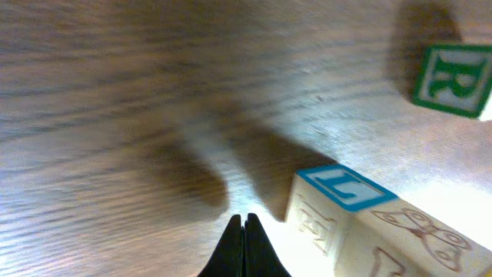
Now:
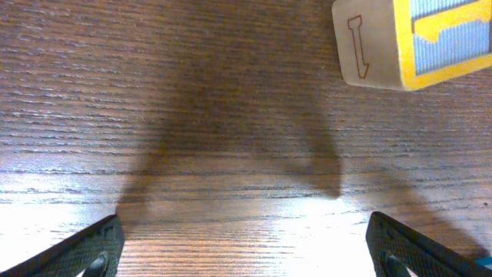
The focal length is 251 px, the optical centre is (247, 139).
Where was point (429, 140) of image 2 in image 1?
[220, 16]
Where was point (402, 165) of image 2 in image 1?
[192, 59]
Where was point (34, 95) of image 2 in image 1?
out of view
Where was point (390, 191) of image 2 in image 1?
[188, 100]
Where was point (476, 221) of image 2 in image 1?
[314, 120]
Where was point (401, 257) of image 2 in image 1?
on the gripper
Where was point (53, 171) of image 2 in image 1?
out of view
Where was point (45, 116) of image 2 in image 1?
out of view
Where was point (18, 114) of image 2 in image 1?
out of view
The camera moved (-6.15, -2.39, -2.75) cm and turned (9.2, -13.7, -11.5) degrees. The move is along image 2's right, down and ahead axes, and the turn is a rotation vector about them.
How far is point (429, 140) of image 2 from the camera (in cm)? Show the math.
Same point in image 1: (220, 16)
Lens distortion: small
With the camera's turn undone = (220, 16) rotated by (-9.2, 13.7, 11.5) degrees = (300, 64)
Disparity in x = 300 - 429 = -129 px
Pixels from centre = 300 - 247 = 53 px
Depth = (focal length * move right - pixels from centre * move ahead) / disparity = (251 * (-6.15) - 53 * (-2.75)) / (-129) = (-1543.65 - (-145.75)) / (-129) = -1397.9 / (-129) = 10.8 cm
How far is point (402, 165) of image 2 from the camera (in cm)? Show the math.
Same point in image 1: (192, 59)
Lens distortion: small
With the camera's turn undone = (192, 59) rotated by (-9.2, 13.7, 11.5) degrees = (266, 100)
Disparity in x = 266 - 402 = -136 px
Pixels from centre = 266 - 247 = 19 px
Depth = (focal length * move right - pixels from centre * move ahead) / disparity = (251 * (-6.15) - 19 * (-2.75)) / (-136) = (-1543.65 - (-52.25)) / (-136) = -1491.4 / (-136) = 11.0 cm
